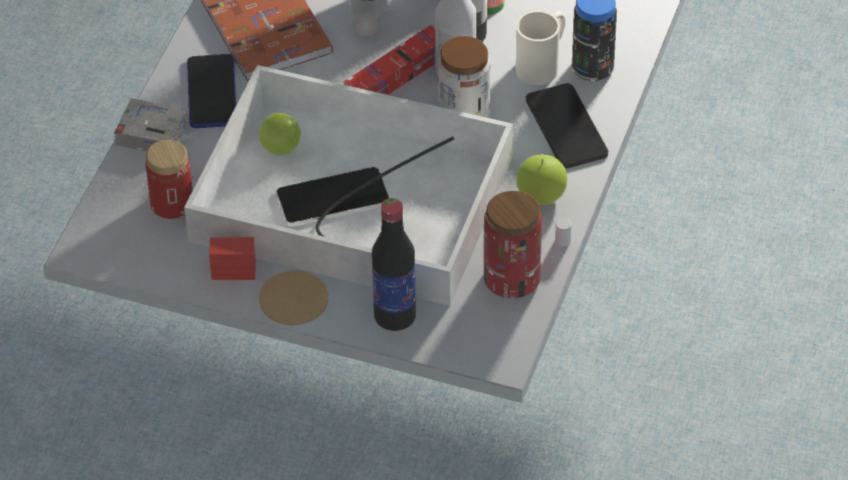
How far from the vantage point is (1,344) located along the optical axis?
17.231 ft

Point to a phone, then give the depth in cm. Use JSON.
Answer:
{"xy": [566, 125], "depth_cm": 440.0}

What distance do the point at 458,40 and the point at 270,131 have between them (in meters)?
0.309

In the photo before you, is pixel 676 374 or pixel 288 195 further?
pixel 676 374

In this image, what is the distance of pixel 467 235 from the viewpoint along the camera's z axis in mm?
4183

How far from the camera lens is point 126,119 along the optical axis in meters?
4.389

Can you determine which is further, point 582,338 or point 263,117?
point 582,338

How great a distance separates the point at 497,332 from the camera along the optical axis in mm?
4148

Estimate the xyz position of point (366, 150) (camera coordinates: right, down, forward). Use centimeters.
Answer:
(-8.6, -13.3, 437.8)

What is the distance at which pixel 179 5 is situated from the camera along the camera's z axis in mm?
5818

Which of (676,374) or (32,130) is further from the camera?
(32,130)

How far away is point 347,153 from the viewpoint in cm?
437.5

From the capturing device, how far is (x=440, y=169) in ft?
14.276

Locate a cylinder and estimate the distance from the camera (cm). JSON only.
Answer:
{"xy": [563, 232], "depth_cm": 422.8}

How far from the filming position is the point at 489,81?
4364 millimetres

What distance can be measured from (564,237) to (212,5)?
28.41 inches

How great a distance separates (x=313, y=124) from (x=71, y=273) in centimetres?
44.7

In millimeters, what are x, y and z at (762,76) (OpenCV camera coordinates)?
(654, -316, 5671)

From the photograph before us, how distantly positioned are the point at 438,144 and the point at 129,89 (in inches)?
58.22
